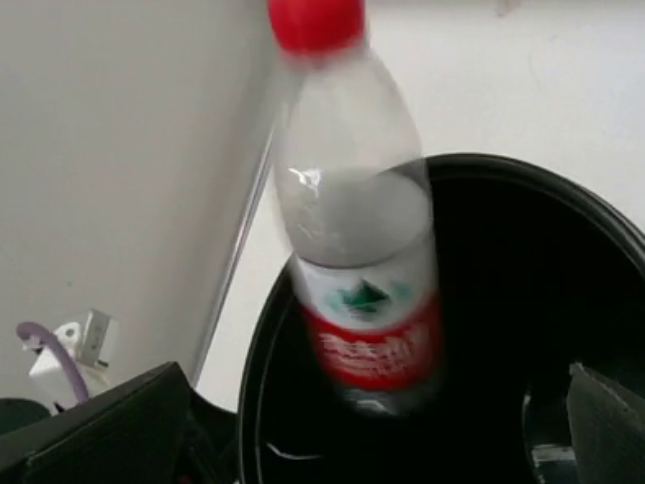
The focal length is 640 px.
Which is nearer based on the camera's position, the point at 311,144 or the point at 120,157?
the point at 311,144

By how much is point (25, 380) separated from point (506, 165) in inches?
27.57

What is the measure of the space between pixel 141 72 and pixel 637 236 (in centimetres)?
67.7

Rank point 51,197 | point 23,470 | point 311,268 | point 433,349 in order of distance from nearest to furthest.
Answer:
1. point 23,470
2. point 311,268
3. point 433,349
4. point 51,197

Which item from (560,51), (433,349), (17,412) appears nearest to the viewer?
(433,349)

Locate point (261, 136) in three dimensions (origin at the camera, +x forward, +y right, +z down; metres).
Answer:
(0.905, -0.080, -0.141)

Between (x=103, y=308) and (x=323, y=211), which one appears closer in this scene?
(x=323, y=211)

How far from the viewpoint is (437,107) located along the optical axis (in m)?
0.645

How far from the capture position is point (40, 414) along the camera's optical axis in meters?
0.391

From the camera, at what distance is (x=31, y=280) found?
2.496 ft

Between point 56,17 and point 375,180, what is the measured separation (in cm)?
58.5

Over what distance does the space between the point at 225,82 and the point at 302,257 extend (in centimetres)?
62.9

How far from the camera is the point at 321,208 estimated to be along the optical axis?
0.248 meters

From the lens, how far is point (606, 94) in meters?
0.516

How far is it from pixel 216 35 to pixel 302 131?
63.0 cm

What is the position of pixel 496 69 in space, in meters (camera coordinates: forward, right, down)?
(0.602, 0.164, -0.161)

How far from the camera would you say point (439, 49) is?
2.159ft

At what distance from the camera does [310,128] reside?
24.4cm

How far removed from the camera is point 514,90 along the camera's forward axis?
582 mm

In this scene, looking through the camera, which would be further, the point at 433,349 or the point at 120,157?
the point at 120,157

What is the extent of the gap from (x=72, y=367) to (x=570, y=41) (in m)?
0.471

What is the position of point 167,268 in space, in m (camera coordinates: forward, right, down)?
(0.867, -0.199, 0.037)

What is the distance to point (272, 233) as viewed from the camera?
2.594ft
